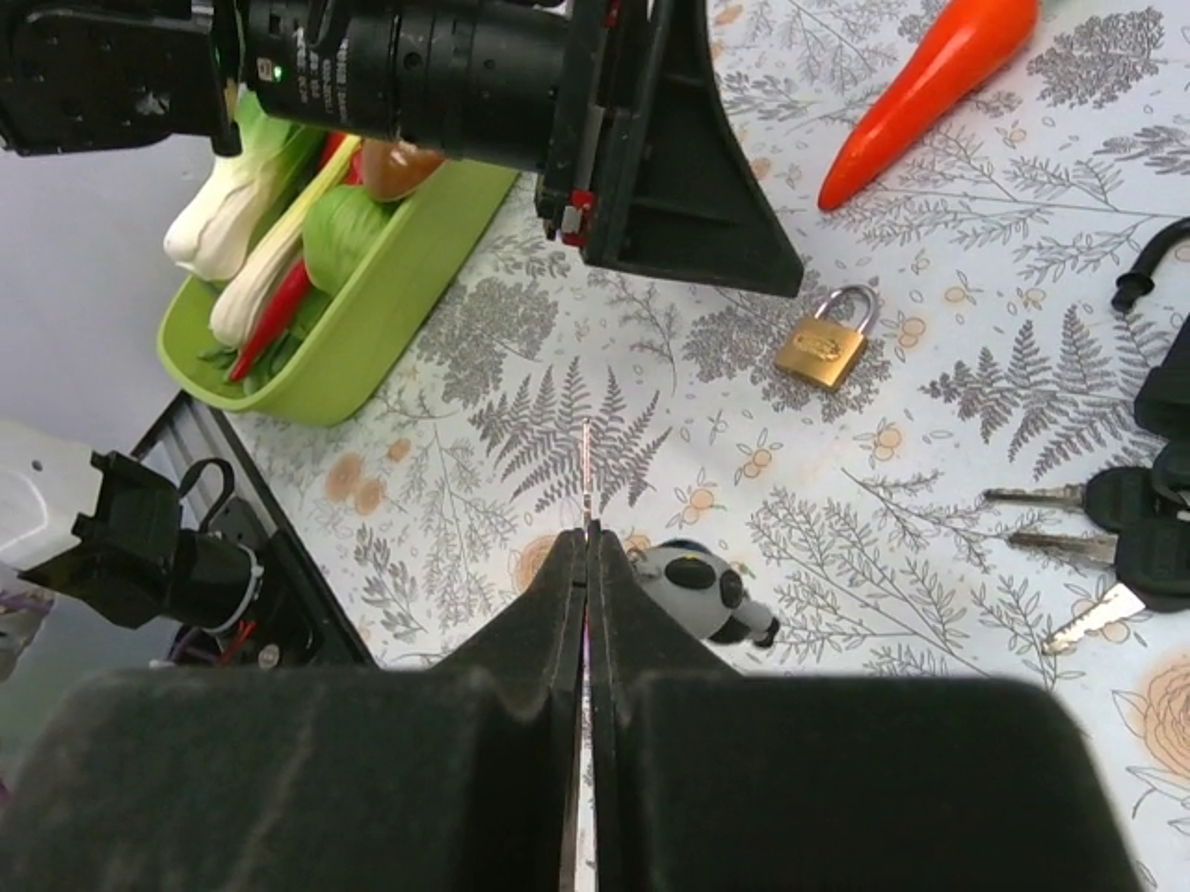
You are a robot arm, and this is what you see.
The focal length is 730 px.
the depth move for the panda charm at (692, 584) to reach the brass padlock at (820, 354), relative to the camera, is farther
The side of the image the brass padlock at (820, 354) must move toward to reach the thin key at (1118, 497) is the right.
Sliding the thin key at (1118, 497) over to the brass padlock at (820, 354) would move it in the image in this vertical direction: up.
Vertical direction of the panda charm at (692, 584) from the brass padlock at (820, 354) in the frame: down
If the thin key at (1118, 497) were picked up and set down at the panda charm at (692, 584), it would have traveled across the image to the left.
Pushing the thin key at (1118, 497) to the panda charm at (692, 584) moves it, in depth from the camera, closer
